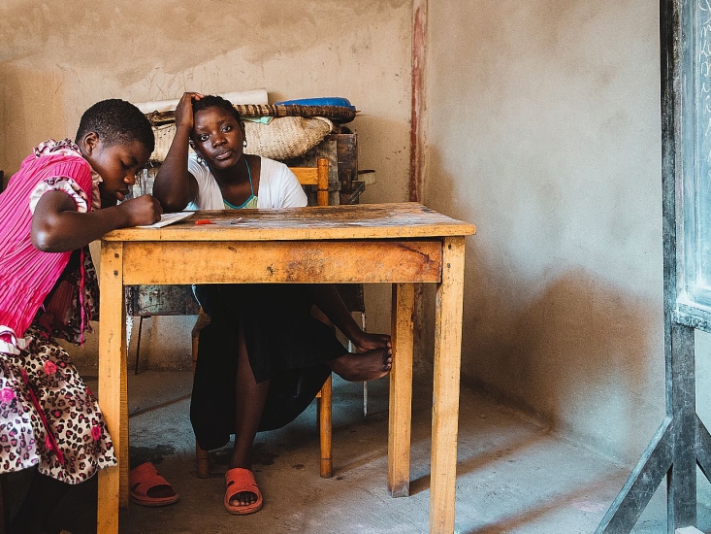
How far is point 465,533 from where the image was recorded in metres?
2.16

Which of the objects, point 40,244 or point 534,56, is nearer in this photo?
point 40,244

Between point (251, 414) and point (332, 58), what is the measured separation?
218 centimetres

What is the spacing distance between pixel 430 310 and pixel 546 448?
1.38m

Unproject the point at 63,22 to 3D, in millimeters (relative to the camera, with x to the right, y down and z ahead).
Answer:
(-1452, -1213, 3821)

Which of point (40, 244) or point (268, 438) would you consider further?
point (268, 438)

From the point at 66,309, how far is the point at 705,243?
5.33 ft

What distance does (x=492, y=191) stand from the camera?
3.36 meters

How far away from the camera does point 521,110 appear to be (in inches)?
122

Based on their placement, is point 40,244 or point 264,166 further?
point 264,166

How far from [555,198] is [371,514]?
137 cm

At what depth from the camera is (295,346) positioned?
2393mm

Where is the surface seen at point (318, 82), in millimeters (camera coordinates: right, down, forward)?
(-192, -961, 3996)

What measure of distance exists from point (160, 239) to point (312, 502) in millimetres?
1035

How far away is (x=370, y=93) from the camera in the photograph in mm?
4039

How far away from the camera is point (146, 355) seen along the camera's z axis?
4028 millimetres

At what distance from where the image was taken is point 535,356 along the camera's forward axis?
309 centimetres

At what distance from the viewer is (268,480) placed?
2551mm

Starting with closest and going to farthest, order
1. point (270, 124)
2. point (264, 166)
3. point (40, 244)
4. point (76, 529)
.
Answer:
point (40, 244)
point (76, 529)
point (264, 166)
point (270, 124)

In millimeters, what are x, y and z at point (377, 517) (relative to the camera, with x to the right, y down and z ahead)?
(66, 740, 2275)

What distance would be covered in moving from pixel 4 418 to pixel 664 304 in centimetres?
159

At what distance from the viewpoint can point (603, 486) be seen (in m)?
2.47

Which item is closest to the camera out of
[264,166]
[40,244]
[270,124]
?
[40,244]
